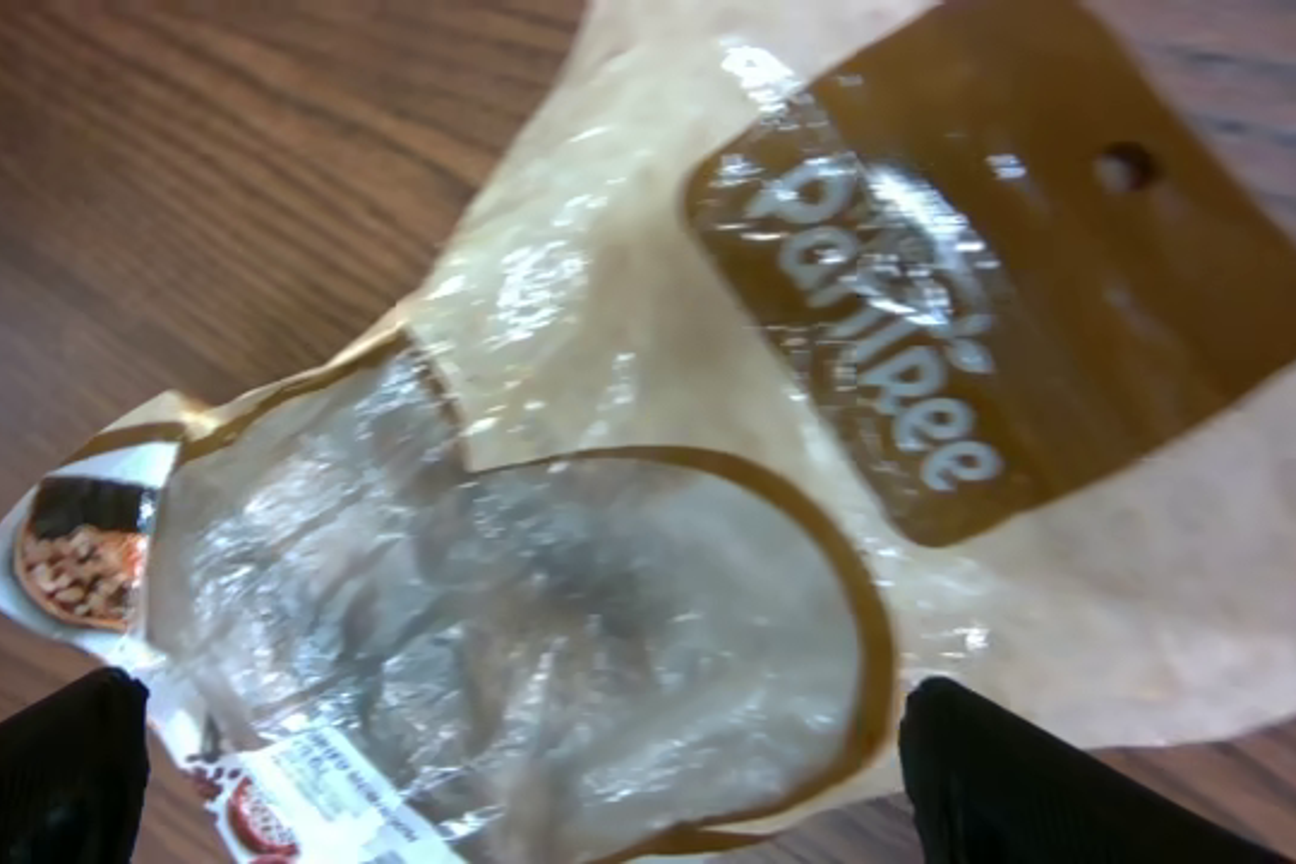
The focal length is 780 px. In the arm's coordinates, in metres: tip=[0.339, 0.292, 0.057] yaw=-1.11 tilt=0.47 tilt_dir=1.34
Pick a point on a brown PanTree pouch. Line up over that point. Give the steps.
Brown PanTree pouch: at (819, 418)
Where the gripper would land: (626, 609)
Error right in the picture: about 0.029 m
Error up in the picture: about 0.033 m
Picture right, in the arm's axes = (cos(yaw), sin(yaw)) = (cos(-1.11), sin(-1.11)) = (0.445, -0.896)
Picture up, in the arm's axes = (-sin(yaw), cos(yaw)) = (0.896, 0.445)
Move = error right * picture right + error up * picture up = 0.029 * (0.445, -0.896) + 0.033 * (0.896, 0.445) = (0.042, -0.011) m
Goal = tip + move = (0.339, 0.292) + (0.042, -0.011) = (0.381, 0.281) m
Distance to move = sqrt(0.042^2 + (-0.011)^2) = 0.043 m
Lined up already (within 0.02 m)? 0.043 >= 0.02, so no
